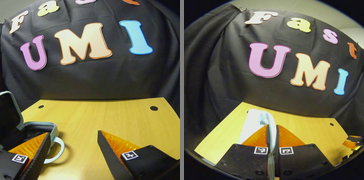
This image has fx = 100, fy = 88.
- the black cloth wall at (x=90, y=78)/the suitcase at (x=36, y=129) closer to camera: suitcase
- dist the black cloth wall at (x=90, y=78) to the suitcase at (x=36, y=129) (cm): 47.7
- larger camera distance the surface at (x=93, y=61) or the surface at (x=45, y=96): surface at (x=45, y=96)
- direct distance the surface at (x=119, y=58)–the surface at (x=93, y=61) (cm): 16.9
